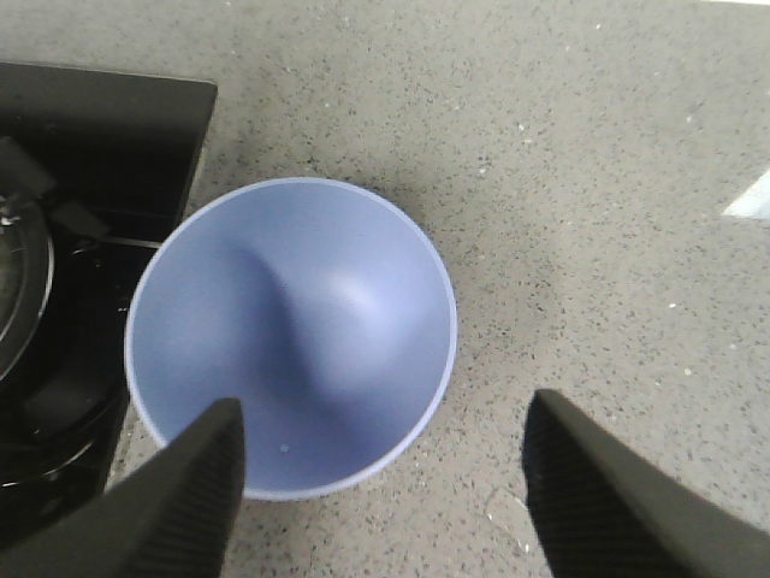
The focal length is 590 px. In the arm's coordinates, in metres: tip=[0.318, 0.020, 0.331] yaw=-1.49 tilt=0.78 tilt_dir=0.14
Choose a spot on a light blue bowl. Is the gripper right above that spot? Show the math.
Light blue bowl: pixel (297, 300)
Going straight down, the gripper lands at: (420, 498)
Gap right in the image ≈ -0.064 m
Gap up in the image ≈ 0.106 m
Image right, in the arm's axes = (cos(yaw), sin(yaw)) = (cos(-1.49), sin(-1.49)) = (0.081, -0.997)
Image up, in the arm's axes = (-sin(yaw), cos(yaw)) = (0.997, 0.081)
Move = gap right · image right + gap up · image up = -0.064 · (0.081, -0.997) + 0.106 · (0.997, 0.081) = (0.100, 0.072) m
New position = tip + move = (0.318, 0.020) + (0.100, 0.072) = (0.418, 0.092) m
Distance to move = √(0.100² + 0.072²) = 0.123 m
Lined up (within 0.02 m)? 0.123 ≥ 0.02, so no
